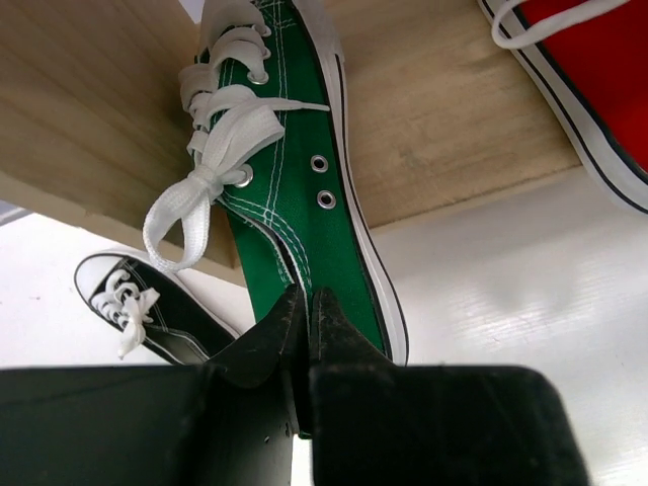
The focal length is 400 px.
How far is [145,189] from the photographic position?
0.569 feet

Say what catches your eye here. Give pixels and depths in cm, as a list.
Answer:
- green shoe (294,203): 15.4 cm

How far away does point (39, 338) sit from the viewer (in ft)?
1.702

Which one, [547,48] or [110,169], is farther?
[547,48]

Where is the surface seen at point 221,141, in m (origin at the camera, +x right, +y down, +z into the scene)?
(-0.041, -0.042, 0.153)

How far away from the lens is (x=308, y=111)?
0.174 meters

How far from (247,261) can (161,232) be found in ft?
0.119

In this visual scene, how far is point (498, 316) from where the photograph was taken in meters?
0.392

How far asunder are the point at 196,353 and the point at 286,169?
0.289 m

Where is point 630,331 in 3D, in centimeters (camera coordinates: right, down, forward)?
(28.0, 7.6, 36.1)

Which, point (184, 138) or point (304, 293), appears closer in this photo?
point (304, 293)

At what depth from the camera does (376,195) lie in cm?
22.7

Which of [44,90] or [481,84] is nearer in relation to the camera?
[44,90]

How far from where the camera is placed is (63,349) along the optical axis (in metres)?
0.506

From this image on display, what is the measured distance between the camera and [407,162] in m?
0.227

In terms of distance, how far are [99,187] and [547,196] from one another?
0.410 meters

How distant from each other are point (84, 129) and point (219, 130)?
0.160 feet

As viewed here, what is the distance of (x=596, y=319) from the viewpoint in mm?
370
